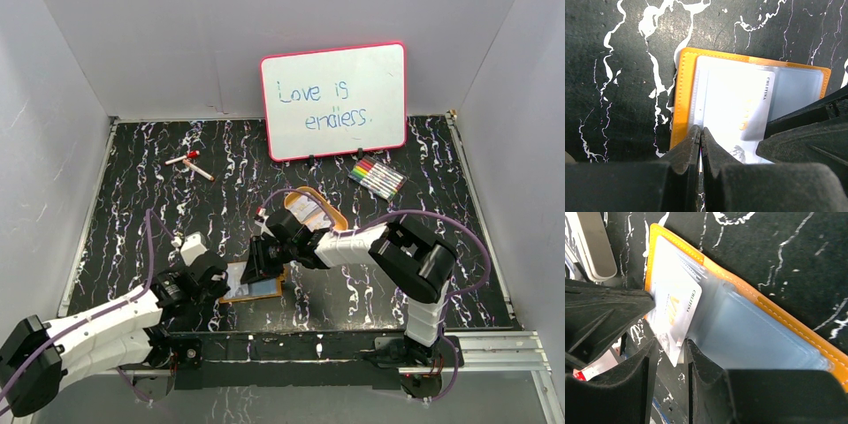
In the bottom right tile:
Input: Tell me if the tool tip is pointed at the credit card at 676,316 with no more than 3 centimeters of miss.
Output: yes
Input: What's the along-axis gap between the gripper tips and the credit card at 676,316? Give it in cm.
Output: The credit card at 676,316 is 1.4 centimeters ahead.
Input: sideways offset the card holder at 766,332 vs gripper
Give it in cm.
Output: 5.3 centimeters to the right, more or less.
